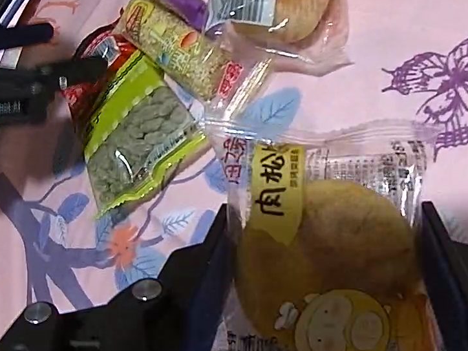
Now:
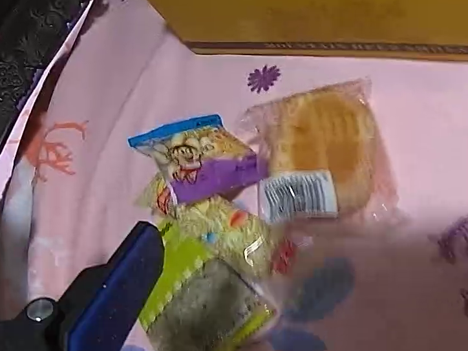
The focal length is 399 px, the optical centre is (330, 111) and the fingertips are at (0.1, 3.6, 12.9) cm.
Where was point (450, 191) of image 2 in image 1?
[410, 31]
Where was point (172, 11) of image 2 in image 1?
out of view
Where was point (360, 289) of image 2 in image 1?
[301, 116]
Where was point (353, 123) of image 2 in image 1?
out of view
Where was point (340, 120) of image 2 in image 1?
out of view
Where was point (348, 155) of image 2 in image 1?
out of view
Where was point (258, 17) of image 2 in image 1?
out of view
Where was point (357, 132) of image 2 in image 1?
out of view
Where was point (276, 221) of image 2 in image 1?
[222, 38]
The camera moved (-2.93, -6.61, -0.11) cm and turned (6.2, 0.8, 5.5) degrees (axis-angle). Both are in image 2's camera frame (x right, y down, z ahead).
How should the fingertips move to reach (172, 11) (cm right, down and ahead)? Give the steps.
In image 1: out of view, so can't triangulate
Depth by eye ~ 28.6 cm
Right of the camera ~ -12.3 cm
Down from the camera ~ -7.7 cm
From the fingertips = (right, down, depth) - fingertips = (-12.3, -7.7, 28.6) - (0.1, 3.6, 12.9) = (-12.4, -11.3, 15.7) cm
Between the fingers? no
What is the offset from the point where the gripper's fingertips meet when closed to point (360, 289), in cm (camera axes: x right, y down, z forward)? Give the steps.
In image 1: (301, 116)
Lens distortion: too large to triangulate
Depth by eye ~ 19.0 cm
Right of the camera ~ 1.5 cm
Down from the camera ~ 9.2 cm
From the fingertips = (right, down, depth) - fingertips = (1.5, 9.2, 19.0) - (0.1, 3.6, 12.9) = (1.4, 5.6, 6.1) cm
Between the fingers? no
